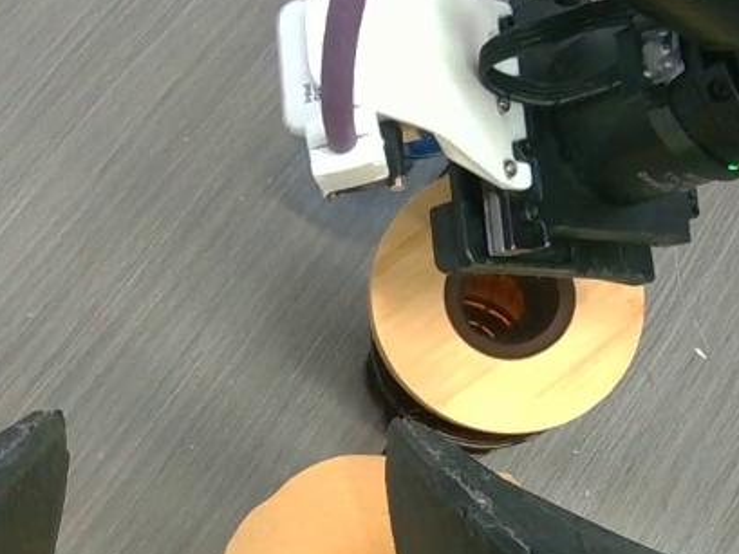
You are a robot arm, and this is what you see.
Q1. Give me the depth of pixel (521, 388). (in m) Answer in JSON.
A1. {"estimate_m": 0.353}

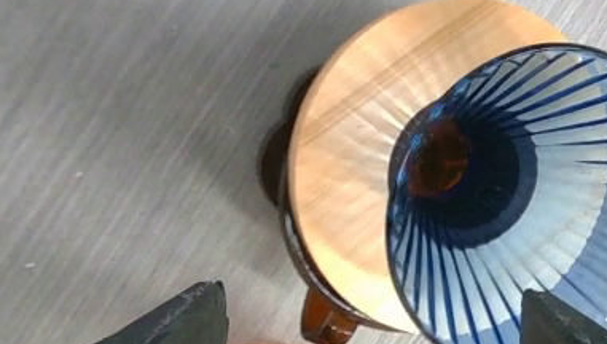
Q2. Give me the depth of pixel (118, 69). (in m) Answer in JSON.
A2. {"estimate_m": 0.300}

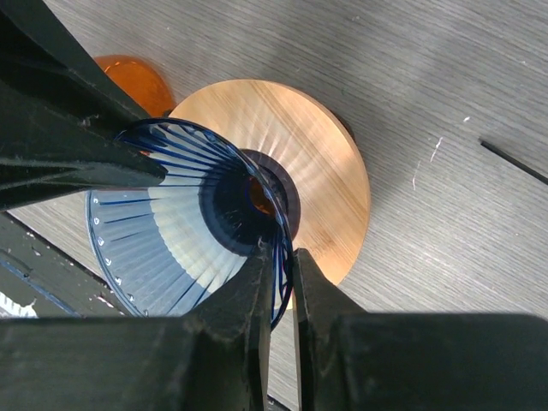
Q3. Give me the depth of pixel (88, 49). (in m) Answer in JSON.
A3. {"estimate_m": 0.312}

